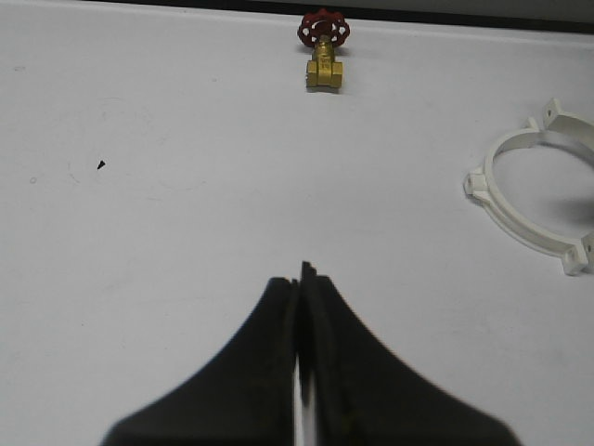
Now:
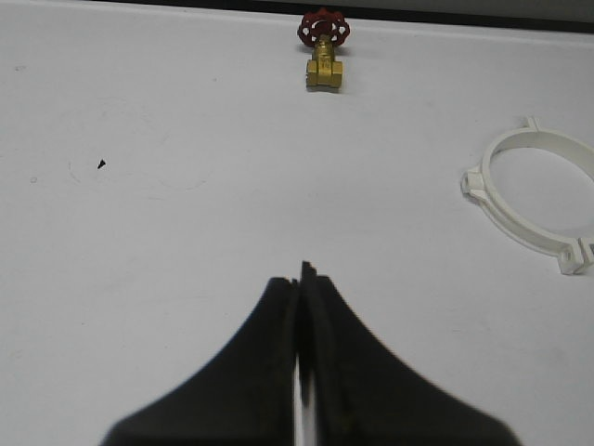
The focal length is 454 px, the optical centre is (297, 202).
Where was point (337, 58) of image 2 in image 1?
[337, 58]
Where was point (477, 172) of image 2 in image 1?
[480, 173]
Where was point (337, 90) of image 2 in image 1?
[337, 91]
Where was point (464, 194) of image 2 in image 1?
[467, 195]
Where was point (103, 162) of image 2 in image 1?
[103, 162]
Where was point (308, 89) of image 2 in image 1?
[308, 90]
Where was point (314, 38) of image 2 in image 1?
[314, 38]
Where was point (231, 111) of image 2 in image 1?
[231, 111]
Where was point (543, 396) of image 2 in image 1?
[549, 399]
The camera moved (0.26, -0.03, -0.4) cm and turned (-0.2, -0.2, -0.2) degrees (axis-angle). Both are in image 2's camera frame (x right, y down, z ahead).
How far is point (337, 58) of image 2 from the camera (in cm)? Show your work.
Match in image 1: (337, 58)
Lens distortion: small
Corrected for the turn = (337, 58) rotated by (0.2, 0.2, 0.2) degrees = (339, 56)
Disparity in x = 339 − 337 = 2 px, too small to triangulate
Estimated depth ≈ 48.6 cm
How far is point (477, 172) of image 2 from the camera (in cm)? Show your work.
Match in image 1: (480, 173)
Lens distortion: small
Corrected for the turn = (480, 173) rotated by (0.2, 0.2, 0.2) degrees = (482, 172)
Disparity in x = 482 − 477 = 5 px, too small to triangulate
Estimated depth ≈ 38.9 cm
